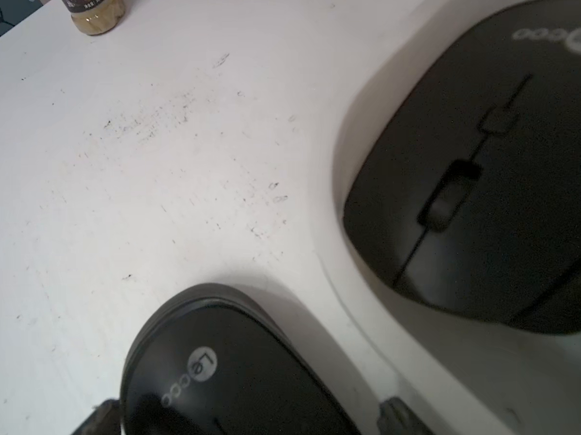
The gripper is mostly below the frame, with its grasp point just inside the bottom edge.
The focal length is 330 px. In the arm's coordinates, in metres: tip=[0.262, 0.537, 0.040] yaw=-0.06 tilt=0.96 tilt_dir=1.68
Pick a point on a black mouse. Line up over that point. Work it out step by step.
Black mouse: at (241, 421)
Going straight down, the gripper lands at: (252, 415)
Gap right in the image ≈ -0.002 m
Gap up in the image ≈ -0.002 m
Image right, in the arm's axes = (cos(yaw), sin(yaw)) = (cos(-0.06), sin(-0.06)) = (0.998, -0.060)
Image up, in the arm's axes = (-sin(yaw), cos(yaw)) = (0.060, 0.998)
Move = gap right * image right + gap up * image up = -0.002 * (0.998, -0.060) + (-0.002) * (0.060, 0.998) = (-0.002, -0.002) m
New position = tip + move = (0.262, 0.537) + (-0.002, -0.002) = (0.260, 0.535) m
Length of the move = sqrt((-0.002)^2 + (-0.002)^2) = 0.003 m
Lined up before moving (within 0.02 m)? 0.003 < 0.02, so yes
